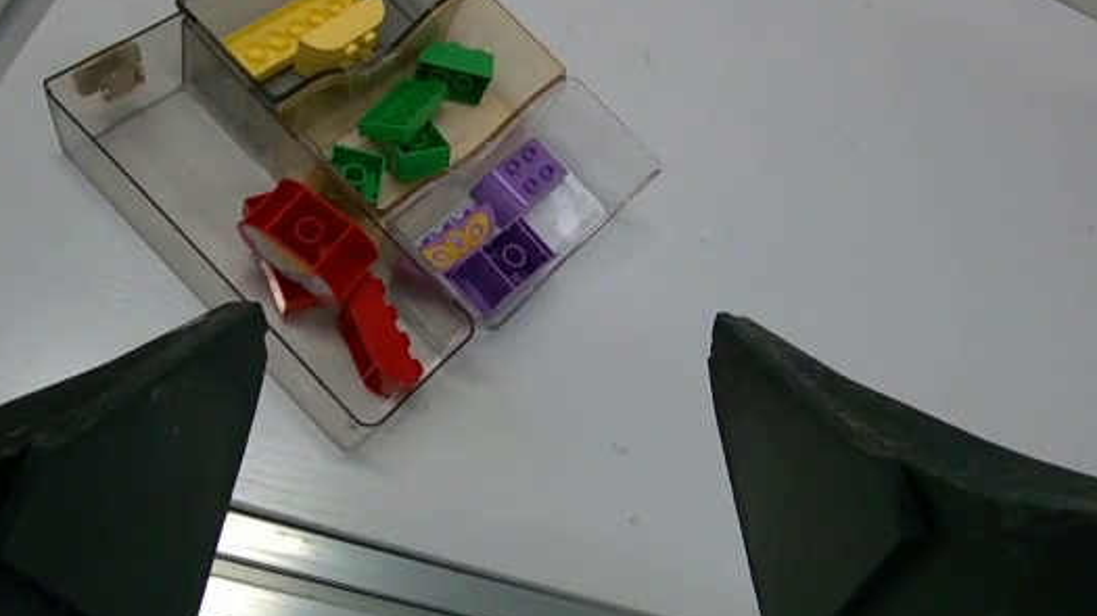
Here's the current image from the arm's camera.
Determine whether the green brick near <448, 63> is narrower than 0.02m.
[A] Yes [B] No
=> [B] No
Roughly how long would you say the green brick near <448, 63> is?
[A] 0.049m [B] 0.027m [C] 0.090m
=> [A] 0.049m
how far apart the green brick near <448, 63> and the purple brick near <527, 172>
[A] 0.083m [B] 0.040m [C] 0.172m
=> [A] 0.083m
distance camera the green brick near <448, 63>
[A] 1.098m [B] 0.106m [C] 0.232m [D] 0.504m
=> [D] 0.504m
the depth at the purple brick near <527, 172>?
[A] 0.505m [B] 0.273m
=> [A] 0.505m
